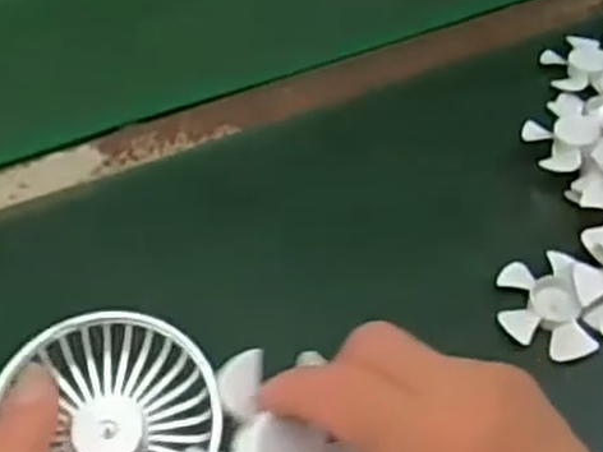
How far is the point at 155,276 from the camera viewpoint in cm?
55.2

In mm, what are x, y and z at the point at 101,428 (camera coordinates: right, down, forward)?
(-82, 84, 382)

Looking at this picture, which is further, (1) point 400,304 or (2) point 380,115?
(2) point 380,115

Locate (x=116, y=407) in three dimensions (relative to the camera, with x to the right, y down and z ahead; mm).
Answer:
(-78, 77, 389)

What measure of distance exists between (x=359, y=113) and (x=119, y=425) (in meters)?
0.30

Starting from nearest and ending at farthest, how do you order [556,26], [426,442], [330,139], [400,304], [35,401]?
[426,442] < [35,401] < [400,304] < [330,139] < [556,26]

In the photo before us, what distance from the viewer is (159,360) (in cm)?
40.1

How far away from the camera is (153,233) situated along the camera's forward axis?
563 millimetres

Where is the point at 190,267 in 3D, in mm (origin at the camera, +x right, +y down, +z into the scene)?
(-69, 25, 558)

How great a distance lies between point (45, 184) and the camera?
58.1cm

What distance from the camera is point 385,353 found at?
29.5 cm

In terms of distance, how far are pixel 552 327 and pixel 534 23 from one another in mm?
275

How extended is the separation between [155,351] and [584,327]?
258 mm

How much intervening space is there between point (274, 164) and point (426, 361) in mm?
319

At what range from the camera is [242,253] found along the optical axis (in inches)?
22.16

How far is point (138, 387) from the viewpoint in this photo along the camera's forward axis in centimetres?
39.6

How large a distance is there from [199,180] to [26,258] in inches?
4.55

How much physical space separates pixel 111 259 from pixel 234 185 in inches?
3.59

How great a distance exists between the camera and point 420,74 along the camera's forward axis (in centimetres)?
62.3

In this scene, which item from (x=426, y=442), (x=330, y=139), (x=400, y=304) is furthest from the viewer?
(x=330, y=139)

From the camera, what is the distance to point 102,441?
37.9 cm

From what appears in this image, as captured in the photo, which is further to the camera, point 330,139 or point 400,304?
point 330,139
